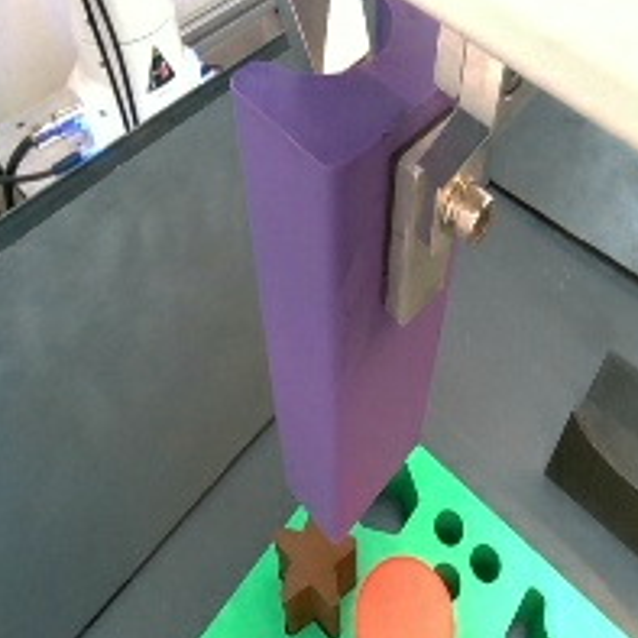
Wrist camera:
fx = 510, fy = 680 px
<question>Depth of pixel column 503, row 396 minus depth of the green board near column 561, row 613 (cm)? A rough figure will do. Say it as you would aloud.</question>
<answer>fifteen centimetres</answer>
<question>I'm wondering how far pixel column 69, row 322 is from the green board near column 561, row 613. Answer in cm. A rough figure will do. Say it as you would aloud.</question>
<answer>thirty-nine centimetres</answer>
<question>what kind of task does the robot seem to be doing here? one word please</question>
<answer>insertion</answer>
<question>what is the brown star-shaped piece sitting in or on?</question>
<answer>the green board with holes</answer>
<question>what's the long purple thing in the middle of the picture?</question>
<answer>it looks like a gripper finger with a metal bracket bolted to its side.</answer>
